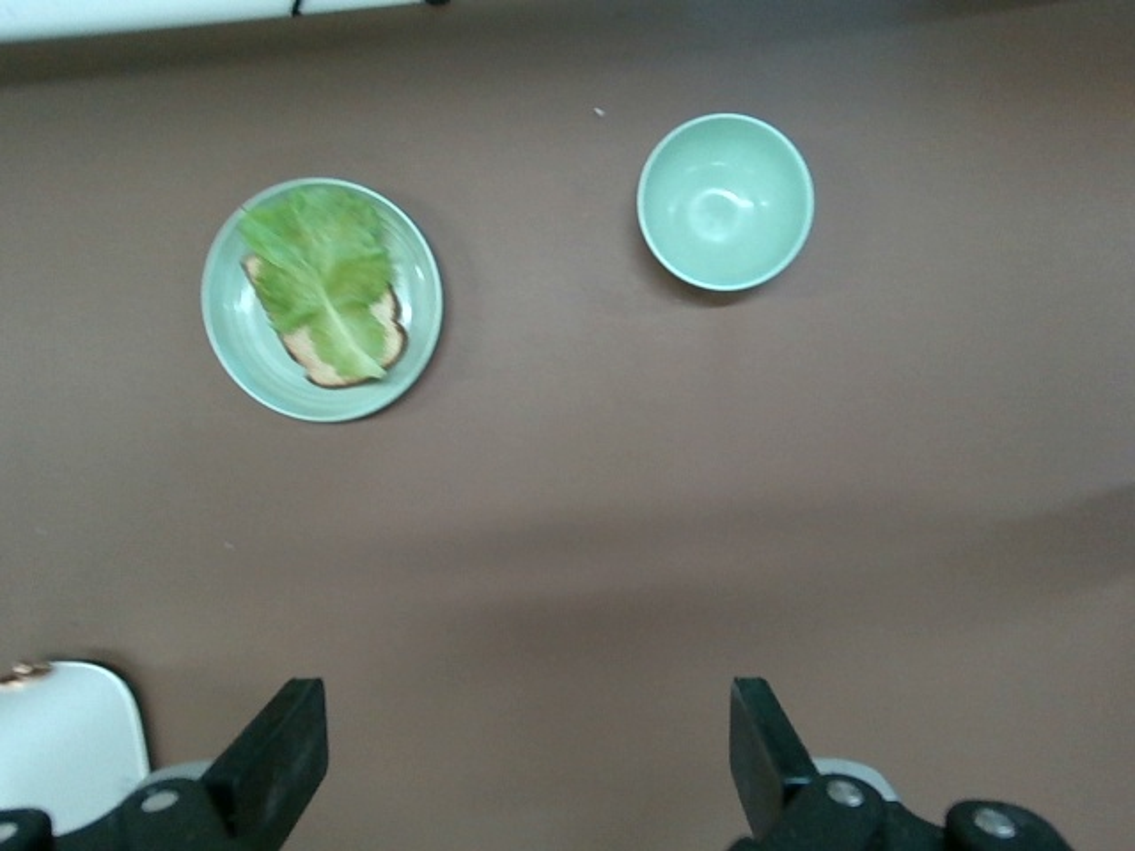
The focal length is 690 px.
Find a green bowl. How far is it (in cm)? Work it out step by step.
Location: (727, 195)
Edges: (637, 202), (813, 202)
Span in the image = 813 − 637 = 176 px
Actual span ≈ 13.5 cm
Depth = focal length × actual span ÷ span in the image = 690 × 13.5 ÷ 176 = 52.9 cm
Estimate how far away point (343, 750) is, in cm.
61.9
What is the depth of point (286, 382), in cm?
58.6
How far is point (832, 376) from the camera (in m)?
0.589
